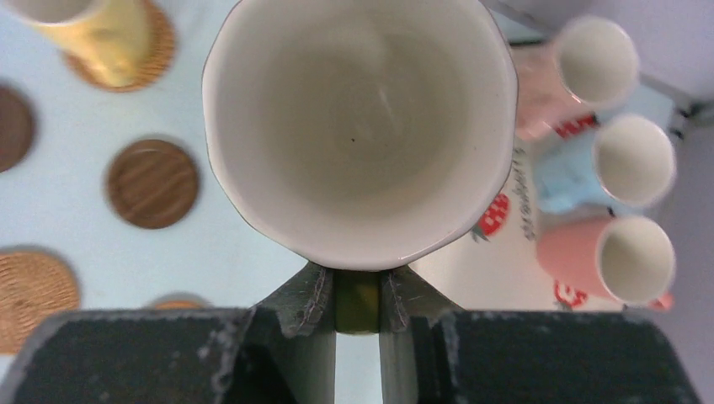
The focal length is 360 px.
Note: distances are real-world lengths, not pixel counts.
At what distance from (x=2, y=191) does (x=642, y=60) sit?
0.72m

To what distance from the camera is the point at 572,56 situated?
350mm

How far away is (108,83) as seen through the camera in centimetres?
36.0

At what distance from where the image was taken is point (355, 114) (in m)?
0.13

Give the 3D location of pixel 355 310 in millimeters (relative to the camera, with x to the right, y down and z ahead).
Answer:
(-1, 31, 106)

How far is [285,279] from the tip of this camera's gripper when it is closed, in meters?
0.25

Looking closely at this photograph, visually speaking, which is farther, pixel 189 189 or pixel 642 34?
pixel 642 34

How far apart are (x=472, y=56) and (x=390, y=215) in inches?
1.94

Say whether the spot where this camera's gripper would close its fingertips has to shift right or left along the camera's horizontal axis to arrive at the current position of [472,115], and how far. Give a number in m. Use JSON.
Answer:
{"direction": "right", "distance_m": 0.032}

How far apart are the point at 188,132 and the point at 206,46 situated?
0.09 meters

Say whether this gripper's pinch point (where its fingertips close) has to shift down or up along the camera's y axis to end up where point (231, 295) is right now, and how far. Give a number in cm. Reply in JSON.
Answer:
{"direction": "down", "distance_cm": 7.8}

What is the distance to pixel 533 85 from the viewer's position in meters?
0.35

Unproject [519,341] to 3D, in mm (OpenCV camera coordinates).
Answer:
(14, 12, 33)

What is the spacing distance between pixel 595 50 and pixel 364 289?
14.34 inches

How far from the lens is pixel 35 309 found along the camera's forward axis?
33.8 cm

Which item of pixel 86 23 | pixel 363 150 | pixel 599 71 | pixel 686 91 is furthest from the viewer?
pixel 686 91

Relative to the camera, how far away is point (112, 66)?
1.088ft

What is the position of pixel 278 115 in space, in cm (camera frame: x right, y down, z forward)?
(-2.5, -2.7, 11.2)

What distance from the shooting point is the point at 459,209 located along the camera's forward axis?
0.10m

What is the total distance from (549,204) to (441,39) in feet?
0.94

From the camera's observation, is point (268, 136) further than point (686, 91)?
No

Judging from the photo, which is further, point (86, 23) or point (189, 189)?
point (189, 189)

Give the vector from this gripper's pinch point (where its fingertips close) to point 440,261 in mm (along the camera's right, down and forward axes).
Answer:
(91, 47, 255)

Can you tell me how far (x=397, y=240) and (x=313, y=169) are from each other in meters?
0.04

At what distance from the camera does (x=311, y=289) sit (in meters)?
0.09

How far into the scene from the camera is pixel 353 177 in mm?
127

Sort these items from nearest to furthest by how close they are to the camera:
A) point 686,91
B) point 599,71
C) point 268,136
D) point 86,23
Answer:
1. point 268,136
2. point 86,23
3. point 599,71
4. point 686,91
